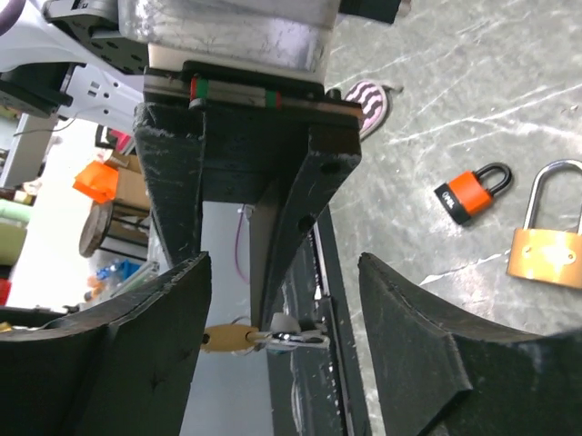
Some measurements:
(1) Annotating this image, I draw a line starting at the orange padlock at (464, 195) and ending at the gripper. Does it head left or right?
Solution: Left.
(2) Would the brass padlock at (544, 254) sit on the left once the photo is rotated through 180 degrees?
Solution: Yes.
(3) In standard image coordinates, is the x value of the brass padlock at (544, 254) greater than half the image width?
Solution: Yes.
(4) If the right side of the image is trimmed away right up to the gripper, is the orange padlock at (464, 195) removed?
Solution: Yes.
